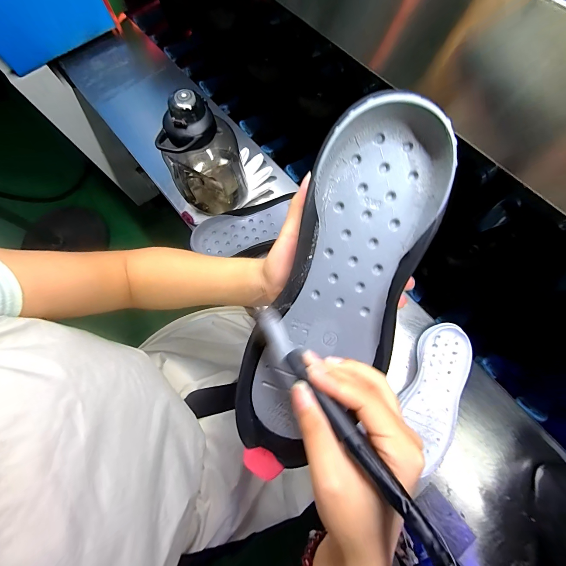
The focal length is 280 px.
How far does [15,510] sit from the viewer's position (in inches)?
5.27

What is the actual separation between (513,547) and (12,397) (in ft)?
1.99

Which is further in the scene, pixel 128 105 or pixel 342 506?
pixel 128 105

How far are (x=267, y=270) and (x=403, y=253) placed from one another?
0.12 meters

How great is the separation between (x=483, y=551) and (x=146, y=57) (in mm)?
1313

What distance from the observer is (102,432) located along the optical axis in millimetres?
189

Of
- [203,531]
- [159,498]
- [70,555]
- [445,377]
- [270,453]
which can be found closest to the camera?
[70,555]

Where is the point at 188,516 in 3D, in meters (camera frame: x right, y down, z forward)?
(-0.090, 0.224, 0.281)

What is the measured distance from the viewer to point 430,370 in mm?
450

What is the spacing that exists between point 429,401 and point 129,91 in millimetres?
958

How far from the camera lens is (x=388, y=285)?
222 millimetres

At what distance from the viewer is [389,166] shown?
0.21 metres

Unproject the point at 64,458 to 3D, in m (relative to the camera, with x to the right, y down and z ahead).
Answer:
(-0.118, 0.095, 0.159)

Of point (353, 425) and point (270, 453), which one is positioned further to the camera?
point (270, 453)

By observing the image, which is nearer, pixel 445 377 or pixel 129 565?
pixel 129 565

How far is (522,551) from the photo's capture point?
396mm

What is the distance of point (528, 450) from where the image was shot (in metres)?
0.44

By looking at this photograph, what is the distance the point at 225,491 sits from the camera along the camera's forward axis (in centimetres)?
32.9

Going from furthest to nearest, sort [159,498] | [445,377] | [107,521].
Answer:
1. [445,377]
2. [159,498]
3. [107,521]

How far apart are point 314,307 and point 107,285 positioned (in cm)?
20.1

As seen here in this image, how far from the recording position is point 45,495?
5.66 inches

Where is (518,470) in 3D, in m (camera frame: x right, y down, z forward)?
(0.370, 0.290, 0.436)

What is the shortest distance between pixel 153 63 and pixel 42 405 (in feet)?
3.19
